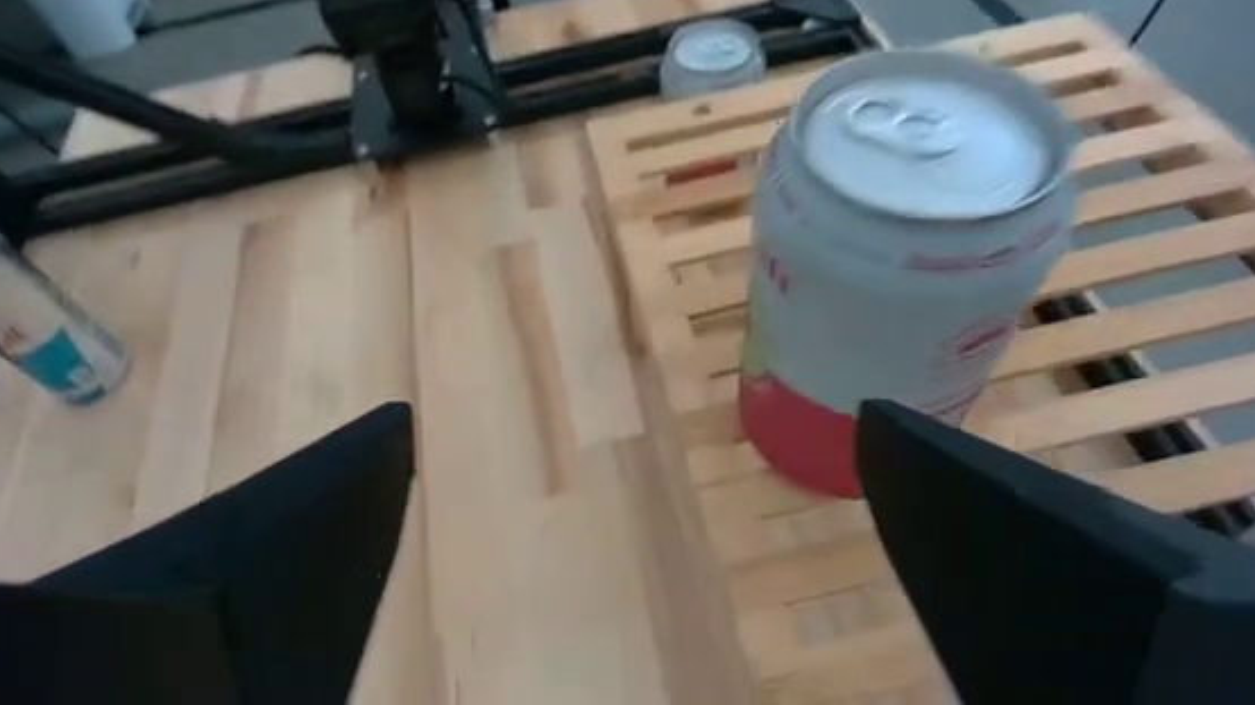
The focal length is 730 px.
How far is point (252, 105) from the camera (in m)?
0.705
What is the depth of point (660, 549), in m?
0.397
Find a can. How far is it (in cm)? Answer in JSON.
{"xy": [886, 261], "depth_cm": 15.1}
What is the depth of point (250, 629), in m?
0.062
